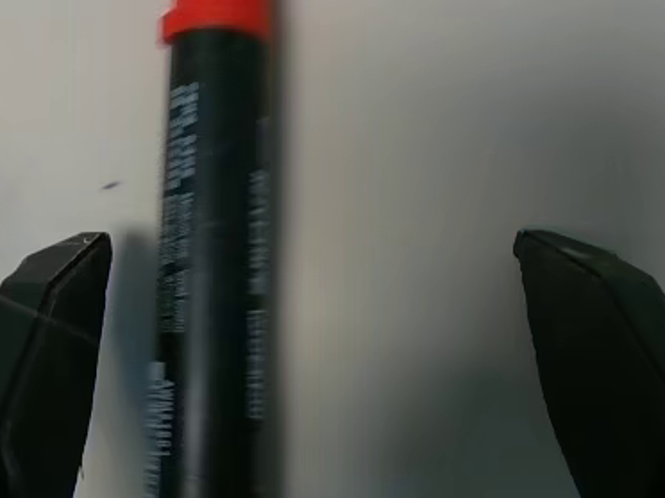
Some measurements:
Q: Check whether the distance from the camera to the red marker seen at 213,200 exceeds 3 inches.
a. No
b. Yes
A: b. Yes
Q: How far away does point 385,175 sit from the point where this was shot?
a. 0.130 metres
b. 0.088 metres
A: a. 0.130 metres
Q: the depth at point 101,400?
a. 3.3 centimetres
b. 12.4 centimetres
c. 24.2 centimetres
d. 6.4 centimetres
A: b. 12.4 centimetres
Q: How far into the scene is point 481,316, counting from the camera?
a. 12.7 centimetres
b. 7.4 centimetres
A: a. 12.7 centimetres
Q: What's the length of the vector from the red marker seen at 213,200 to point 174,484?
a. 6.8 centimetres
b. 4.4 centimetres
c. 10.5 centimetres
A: b. 4.4 centimetres
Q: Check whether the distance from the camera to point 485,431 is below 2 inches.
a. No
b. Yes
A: a. No
